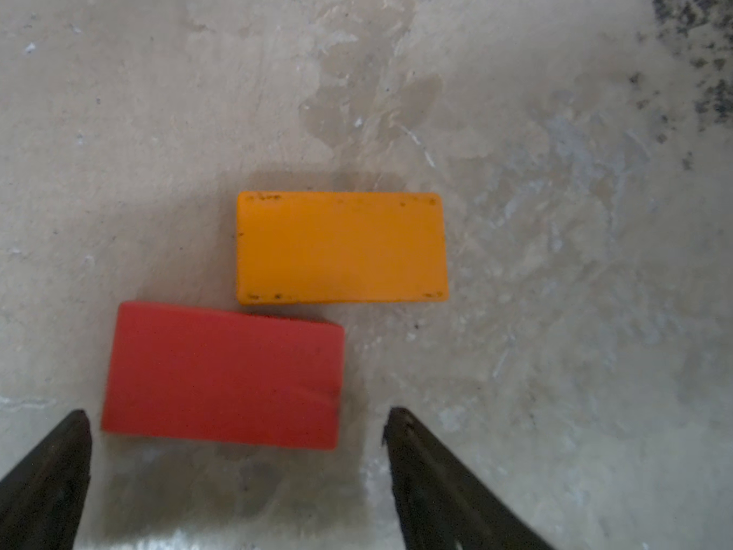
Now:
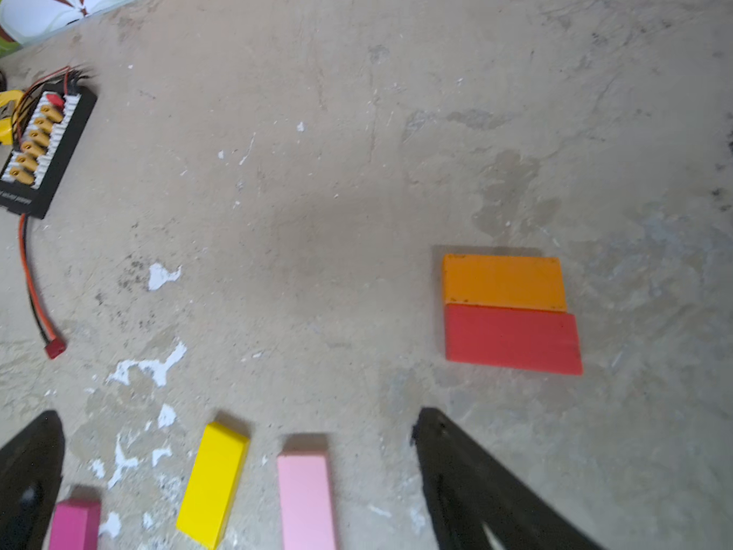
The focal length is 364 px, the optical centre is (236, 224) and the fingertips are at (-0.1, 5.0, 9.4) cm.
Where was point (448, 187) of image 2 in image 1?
[261, 43]
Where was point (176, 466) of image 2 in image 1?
out of view
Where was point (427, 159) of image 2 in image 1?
out of view
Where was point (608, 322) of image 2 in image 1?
[493, 300]
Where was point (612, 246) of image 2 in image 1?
[506, 166]
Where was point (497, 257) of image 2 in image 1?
[340, 196]
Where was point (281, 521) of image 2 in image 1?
out of view
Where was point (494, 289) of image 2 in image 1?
[331, 258]
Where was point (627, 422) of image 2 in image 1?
[504, 472]
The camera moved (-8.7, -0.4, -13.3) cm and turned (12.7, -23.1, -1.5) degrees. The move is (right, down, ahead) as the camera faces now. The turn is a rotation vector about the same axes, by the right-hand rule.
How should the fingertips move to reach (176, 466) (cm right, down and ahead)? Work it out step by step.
Same point in image 1: out of view, so can't triangulate
Estimated depth ≈ 25.0 cm
Right of the camera ≈ -4.2 cm
Down from the camera ≈ 15.5 cm
Offset = (right, down, depth) - fingertips = (-4.2, 15.5, 25.0) - (-0.1, 5.0, 9.4) = (-4.1, 10.5, 15.6) cm
Between the fingers? no
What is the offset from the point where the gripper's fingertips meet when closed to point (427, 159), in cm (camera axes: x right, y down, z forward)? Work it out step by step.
Same point in image 1: out of view, so can't triangulate
Estimated depth ≈ 26.0 cm
Right of the camera ≈ 13.6 cm
Down from the camera ≈ -4.3 cm
Offset = (right, down, depth) - fingertips = (13.6, -4.3, 26.0) - (-0.1, 5.0, 9.4) = (13.7, -9.3, 16.6) cm
Between the fingers? no
